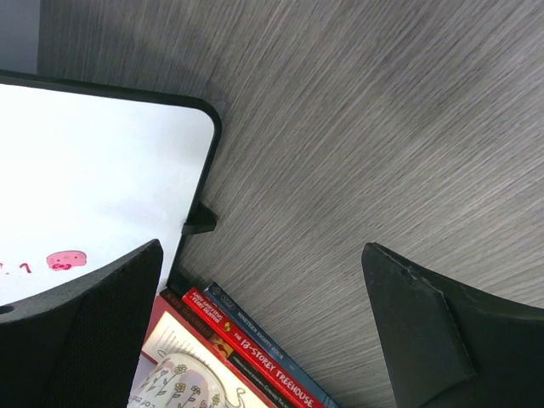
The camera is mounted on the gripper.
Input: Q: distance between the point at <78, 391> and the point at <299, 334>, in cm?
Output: 26.7cm
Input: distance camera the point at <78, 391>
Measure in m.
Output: 0.082m
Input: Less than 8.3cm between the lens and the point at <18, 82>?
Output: nope
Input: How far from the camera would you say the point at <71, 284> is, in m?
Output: 0.095m
